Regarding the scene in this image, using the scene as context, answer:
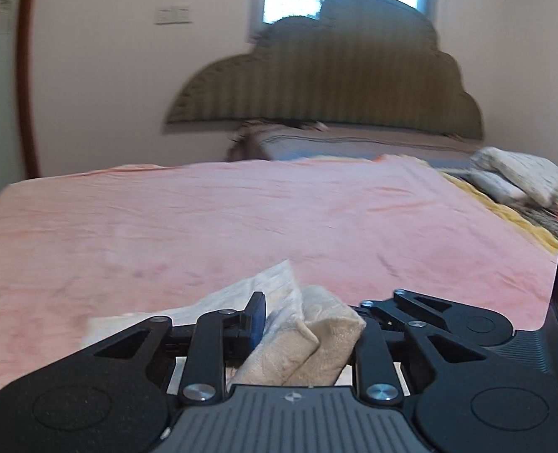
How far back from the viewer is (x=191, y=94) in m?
1.35

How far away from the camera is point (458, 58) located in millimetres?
1609

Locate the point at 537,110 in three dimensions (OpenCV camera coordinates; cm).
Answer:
(171.2, -79.0, 143.5)

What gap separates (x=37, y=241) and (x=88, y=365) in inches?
20.51

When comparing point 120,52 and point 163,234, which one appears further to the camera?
point 120,52

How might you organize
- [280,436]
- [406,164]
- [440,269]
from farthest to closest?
[406,164], [440,269], [280,436]

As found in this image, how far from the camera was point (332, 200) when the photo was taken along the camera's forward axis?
0.66 metres

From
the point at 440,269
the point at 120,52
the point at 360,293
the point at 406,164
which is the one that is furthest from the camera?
the point at 120,52

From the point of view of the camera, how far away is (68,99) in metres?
1.20

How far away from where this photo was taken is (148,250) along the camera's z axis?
0.45 metres

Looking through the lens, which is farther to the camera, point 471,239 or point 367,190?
point 367,190

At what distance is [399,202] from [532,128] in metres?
1.76

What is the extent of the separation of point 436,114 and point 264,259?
181.8cm

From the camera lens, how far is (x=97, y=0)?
3.312 feet

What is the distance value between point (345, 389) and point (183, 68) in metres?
1.55

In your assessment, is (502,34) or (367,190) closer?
(367,190)

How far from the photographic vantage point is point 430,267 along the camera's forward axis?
0.47 metres

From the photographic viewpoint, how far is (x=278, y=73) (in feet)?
4.59

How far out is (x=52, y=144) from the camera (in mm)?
1272

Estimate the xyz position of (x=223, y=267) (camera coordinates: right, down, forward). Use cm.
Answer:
(-8.0, 5.9, 44.0)

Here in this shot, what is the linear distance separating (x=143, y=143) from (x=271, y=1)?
975mm

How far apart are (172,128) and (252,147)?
454mm

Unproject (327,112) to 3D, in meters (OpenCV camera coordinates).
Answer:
(0.252, -0.603, 1.561)
